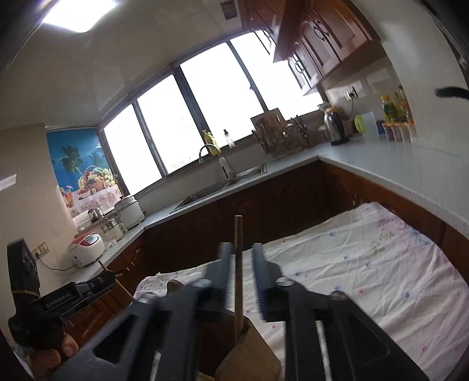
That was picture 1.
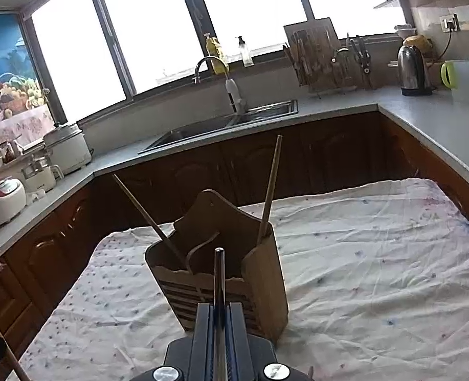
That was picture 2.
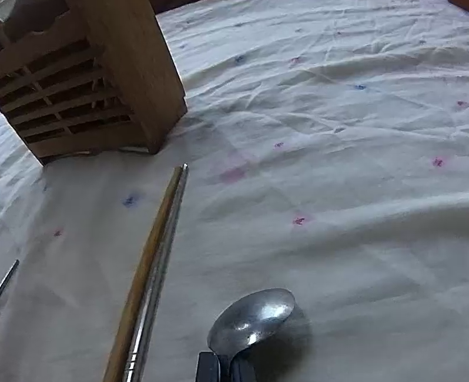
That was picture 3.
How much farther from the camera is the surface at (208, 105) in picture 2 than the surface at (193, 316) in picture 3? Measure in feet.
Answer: 5.9 ft
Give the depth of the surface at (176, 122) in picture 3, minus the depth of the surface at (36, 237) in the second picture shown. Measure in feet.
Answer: -2.8 ft
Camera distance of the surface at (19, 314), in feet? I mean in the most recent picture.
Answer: 0.6 ft
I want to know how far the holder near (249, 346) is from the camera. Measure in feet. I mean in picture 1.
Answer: 0.4 ft
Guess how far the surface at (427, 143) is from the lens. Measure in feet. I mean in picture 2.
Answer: 2.4 ft
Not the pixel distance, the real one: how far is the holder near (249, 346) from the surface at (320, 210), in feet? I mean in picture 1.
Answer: 3.9 ft
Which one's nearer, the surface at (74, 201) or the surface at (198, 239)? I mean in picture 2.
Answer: the surface at (198, 239)
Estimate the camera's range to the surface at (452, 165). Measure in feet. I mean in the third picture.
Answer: 0.5 ft
